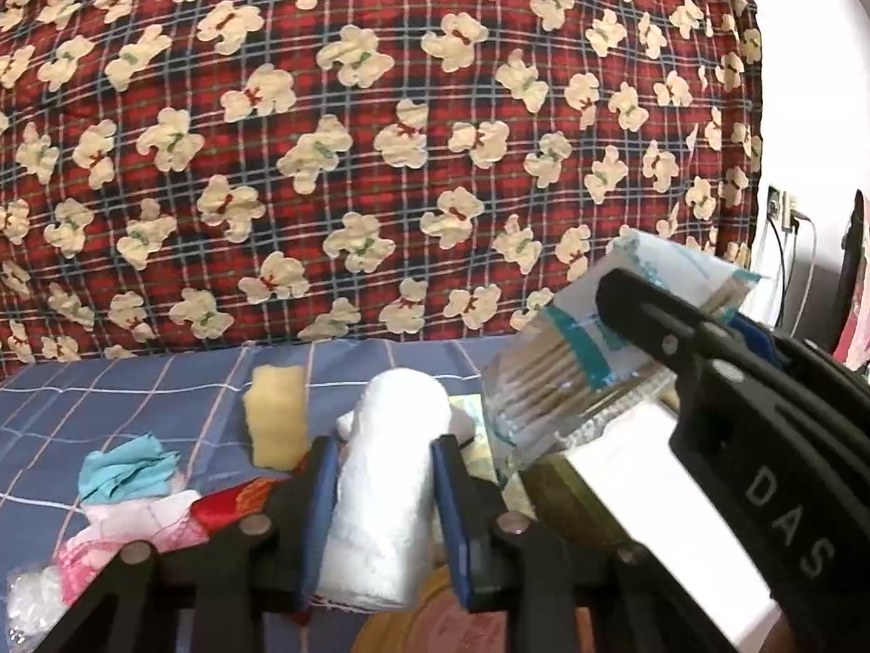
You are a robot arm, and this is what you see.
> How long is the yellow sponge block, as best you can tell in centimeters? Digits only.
7.6
